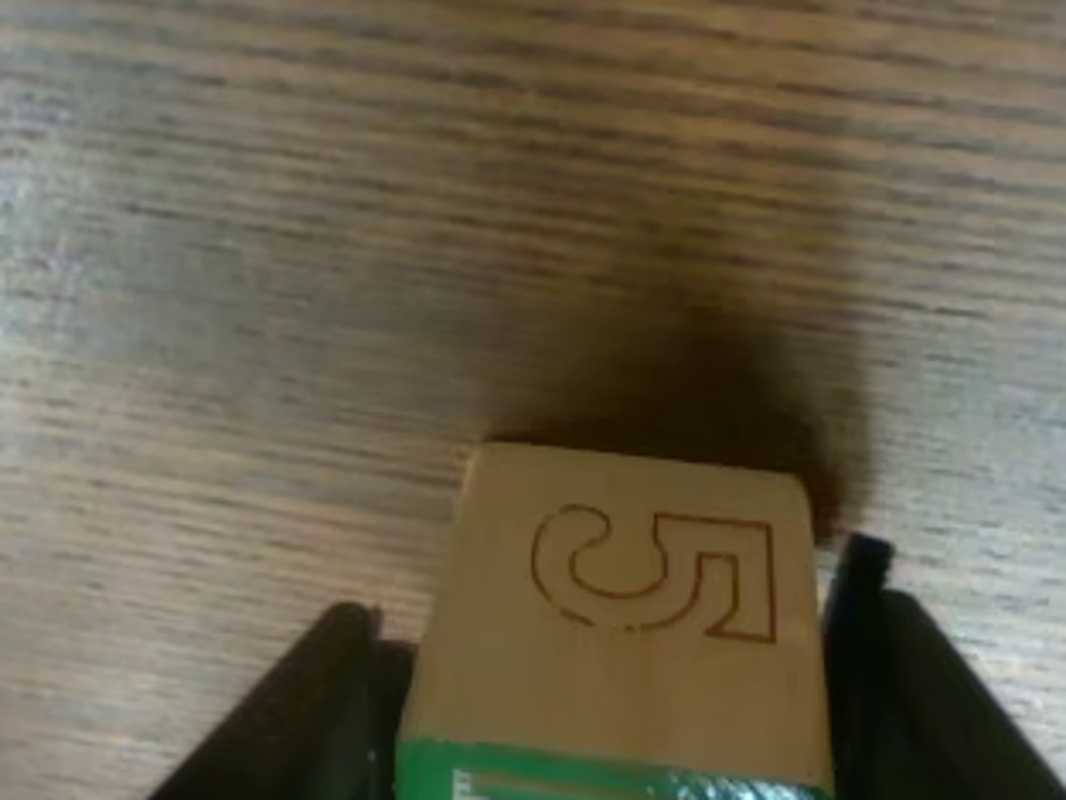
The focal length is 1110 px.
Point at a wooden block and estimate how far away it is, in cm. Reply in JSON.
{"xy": [614, 737], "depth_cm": 7.5}
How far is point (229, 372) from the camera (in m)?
0.100
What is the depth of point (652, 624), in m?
0.082
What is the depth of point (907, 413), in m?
0.094
